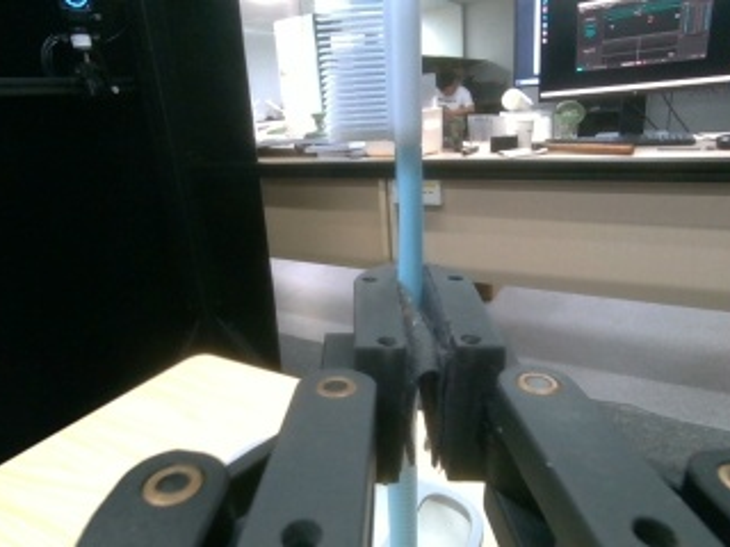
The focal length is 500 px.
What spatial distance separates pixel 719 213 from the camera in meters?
1.224

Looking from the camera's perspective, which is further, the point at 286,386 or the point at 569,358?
the point at 569,358

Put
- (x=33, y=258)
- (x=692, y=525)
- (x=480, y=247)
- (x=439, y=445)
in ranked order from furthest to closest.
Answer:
(x=480, y=247), (x=33, y=258), (x=439, y=445), (x=692, y=525)

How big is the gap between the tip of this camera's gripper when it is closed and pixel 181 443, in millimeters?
442

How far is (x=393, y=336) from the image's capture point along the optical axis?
3.21 inches

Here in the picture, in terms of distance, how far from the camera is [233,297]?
61.55 inches

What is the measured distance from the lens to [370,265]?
1.837 m

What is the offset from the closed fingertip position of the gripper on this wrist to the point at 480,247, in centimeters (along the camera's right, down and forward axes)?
(35.0, -8.8, 143.5)

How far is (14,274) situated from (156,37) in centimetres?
68.7

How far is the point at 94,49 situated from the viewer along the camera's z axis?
1.218 m

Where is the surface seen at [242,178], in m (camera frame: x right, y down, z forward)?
(-0.339, -0.263, 1.376)

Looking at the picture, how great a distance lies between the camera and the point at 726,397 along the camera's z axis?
1.462m

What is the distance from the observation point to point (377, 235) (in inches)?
70.16

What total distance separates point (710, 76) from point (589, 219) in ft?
1.824

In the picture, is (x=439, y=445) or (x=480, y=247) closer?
(x=439, y=445)

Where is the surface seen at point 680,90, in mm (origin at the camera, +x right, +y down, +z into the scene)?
(947, -551, 1481)

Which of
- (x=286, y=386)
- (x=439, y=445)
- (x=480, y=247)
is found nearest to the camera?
(x=439, y=445)

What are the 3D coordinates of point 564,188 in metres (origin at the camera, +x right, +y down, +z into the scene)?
(0.552, -0.237, 1.372)

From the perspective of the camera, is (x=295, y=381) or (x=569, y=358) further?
(x=569, y=358)

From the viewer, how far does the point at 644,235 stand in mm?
1320

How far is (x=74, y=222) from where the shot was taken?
4.128ft

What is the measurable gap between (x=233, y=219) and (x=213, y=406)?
0.988 meters

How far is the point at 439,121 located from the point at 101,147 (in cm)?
100.4

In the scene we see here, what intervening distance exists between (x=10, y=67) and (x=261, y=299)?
842mm

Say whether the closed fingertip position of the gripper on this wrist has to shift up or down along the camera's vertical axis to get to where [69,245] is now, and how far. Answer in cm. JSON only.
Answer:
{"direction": "up", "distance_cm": 7.9}

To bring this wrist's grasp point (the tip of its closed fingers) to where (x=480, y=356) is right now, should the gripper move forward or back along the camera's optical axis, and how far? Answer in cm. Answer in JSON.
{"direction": "back", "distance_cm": 3.6}

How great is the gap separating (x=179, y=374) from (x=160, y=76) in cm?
100.5
